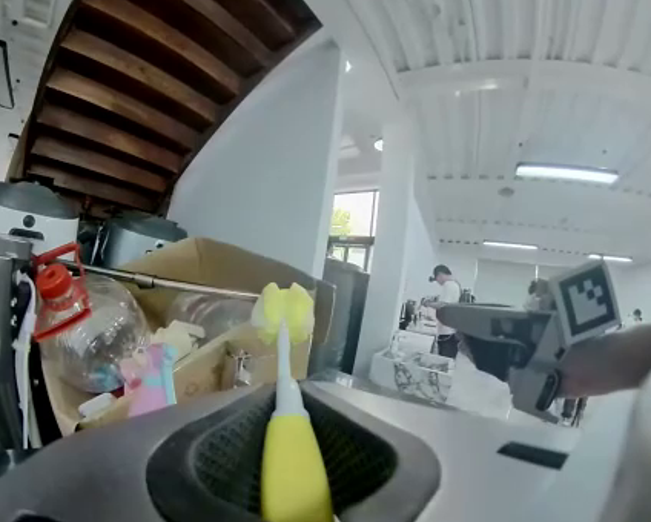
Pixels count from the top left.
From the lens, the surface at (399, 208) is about 1.78 metres away.
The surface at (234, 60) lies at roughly 1.17 metres from the camera.
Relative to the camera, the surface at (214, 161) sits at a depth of 1.63 metres.
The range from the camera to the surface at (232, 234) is 1.36 metres.
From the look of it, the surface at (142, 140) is 1.29 metres from the camera.
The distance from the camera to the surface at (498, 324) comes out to 0.26 metres.
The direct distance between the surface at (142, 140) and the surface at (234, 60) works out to 0.89 metres.
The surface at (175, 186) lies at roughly 1.93 metres from the camera.
